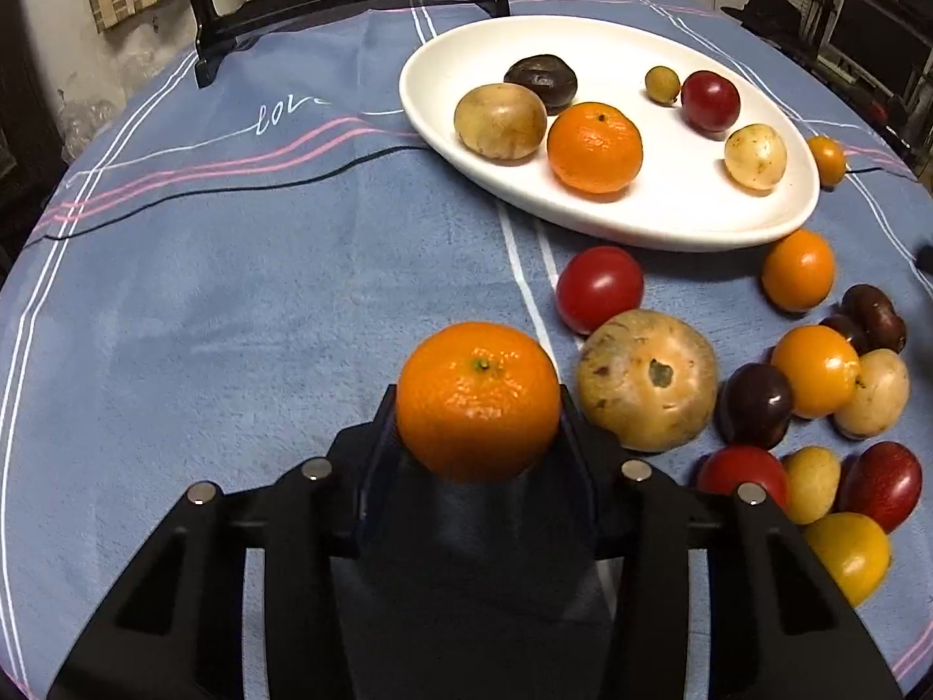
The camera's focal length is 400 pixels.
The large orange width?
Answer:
Probably around 41 mm.
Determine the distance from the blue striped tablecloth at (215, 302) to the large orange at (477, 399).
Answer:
It comes to 128 mm.
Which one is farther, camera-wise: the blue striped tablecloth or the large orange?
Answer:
I'd go with the blue striped tablecloth.
